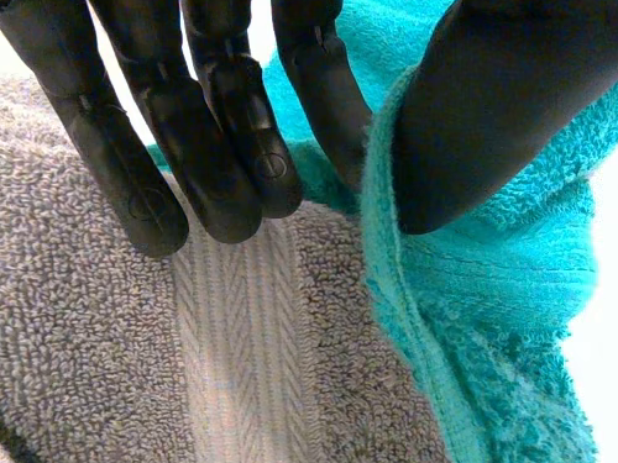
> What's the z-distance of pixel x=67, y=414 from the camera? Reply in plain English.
The distance from the camera to pixel x=67, y=414 is 13.1 centimeters.
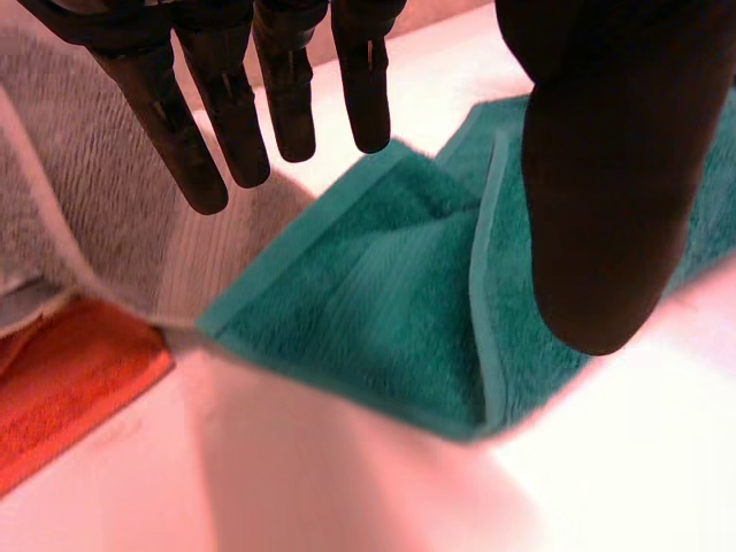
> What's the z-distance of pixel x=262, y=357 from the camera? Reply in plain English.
The distance from the camera to pixel x=262, y=357 is 22.6 centimeters.
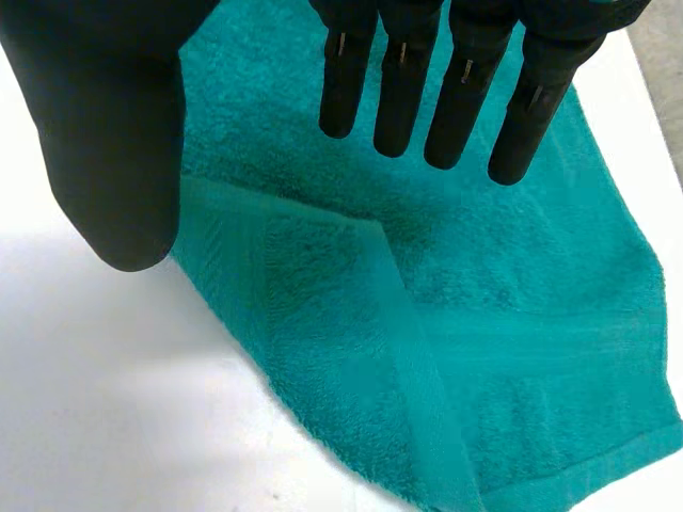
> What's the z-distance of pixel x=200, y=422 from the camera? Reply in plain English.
The distance from the camera to pixel x=200, y=422 is 13.9 centimeters.
